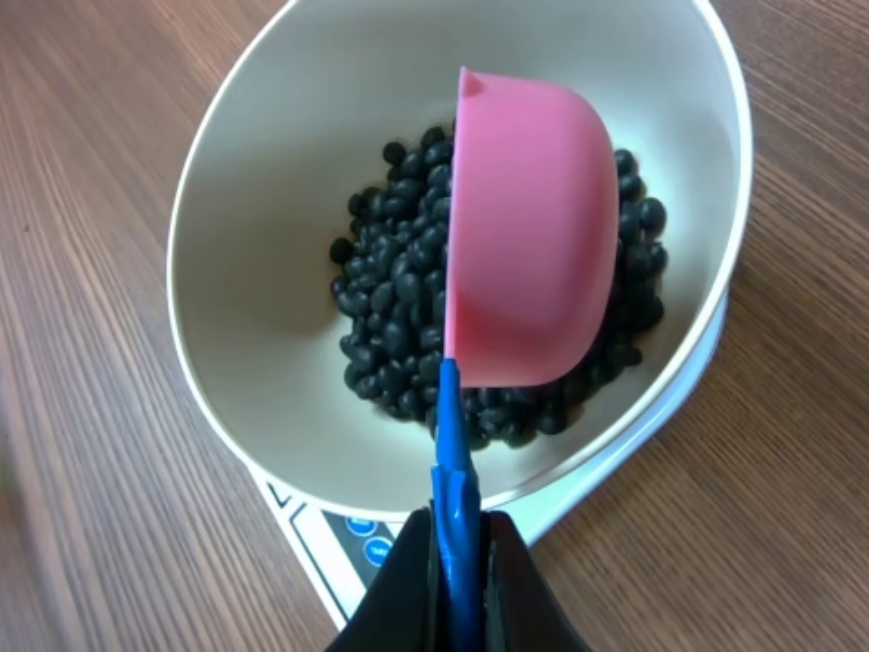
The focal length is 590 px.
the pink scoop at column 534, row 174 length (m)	0.069
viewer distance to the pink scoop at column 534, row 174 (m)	0.123
